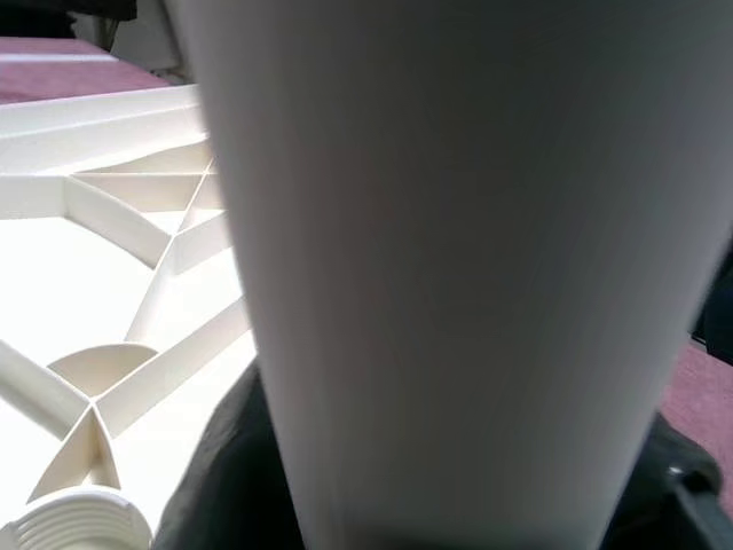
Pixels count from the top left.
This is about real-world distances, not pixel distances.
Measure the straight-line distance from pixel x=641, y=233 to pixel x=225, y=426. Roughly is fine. 6 centimetres
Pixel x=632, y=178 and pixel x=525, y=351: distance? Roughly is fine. 2 centimetres
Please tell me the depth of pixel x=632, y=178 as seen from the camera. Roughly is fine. 4 centimetres
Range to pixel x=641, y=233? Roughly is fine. 5 centimetres
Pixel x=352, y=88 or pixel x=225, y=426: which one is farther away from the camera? Pixel x=225, y=426
